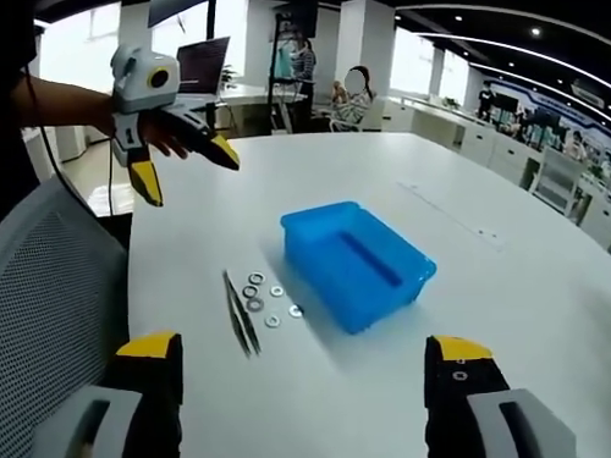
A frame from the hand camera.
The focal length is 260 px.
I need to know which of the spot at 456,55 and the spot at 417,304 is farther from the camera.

That would be the spot at 456,55.

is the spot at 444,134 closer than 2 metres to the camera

No

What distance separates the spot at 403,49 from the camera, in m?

I'd say 4.0 metres.

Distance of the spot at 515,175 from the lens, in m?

Depth: 1.8 metres.

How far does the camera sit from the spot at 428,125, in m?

I'd say 2.9 metres.

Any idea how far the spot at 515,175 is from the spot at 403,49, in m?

I'd say 3.7 metres.

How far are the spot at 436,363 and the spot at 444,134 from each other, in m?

Around 3.8 metres, point to point.

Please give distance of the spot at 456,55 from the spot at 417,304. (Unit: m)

Estimated: 6.8 metres.

